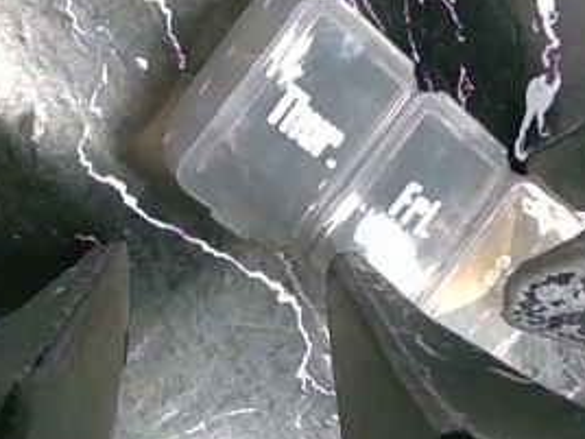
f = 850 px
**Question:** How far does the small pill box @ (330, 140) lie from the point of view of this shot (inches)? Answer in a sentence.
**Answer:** Seen from the camera, the small pill box @ (330, 140) lies at a depth of 5.5 inches.

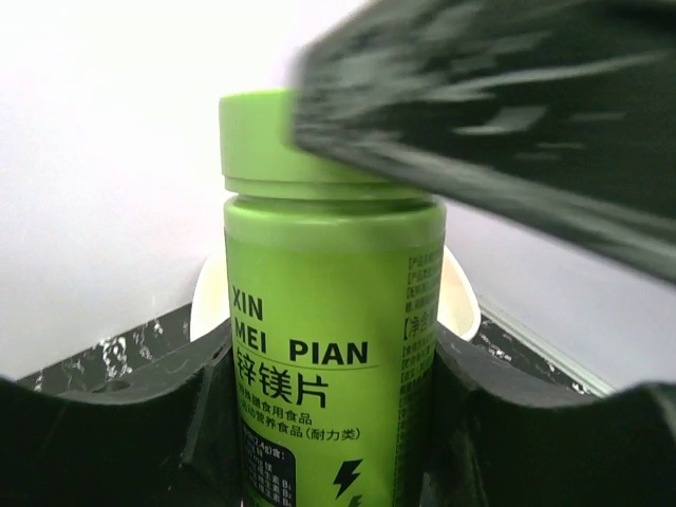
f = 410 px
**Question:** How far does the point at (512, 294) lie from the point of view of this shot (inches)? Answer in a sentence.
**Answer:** Seen from the camera, the point at (512, 294) lies at a depth of 31.1 inches.

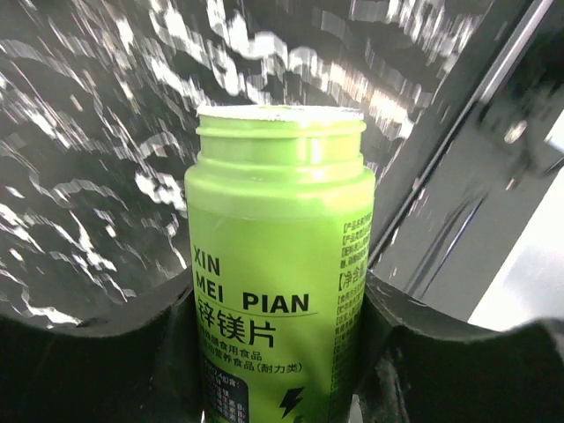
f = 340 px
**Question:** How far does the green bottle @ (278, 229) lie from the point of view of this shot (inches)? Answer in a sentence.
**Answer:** Seen from the camera, the green bottle @ (278, 229) lies at a depth of 2.9 inches.

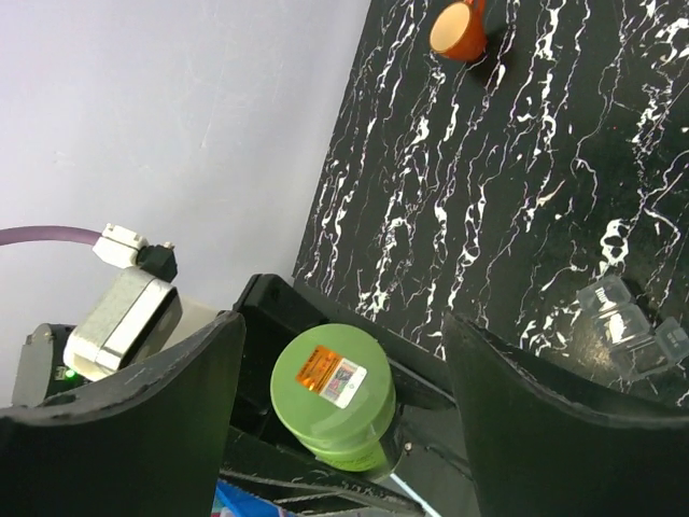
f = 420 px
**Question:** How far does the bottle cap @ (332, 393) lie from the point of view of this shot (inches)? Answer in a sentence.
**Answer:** Seen from the camera, the bottle cap @ (332, 393) lies at a depth of 6.6 inches.

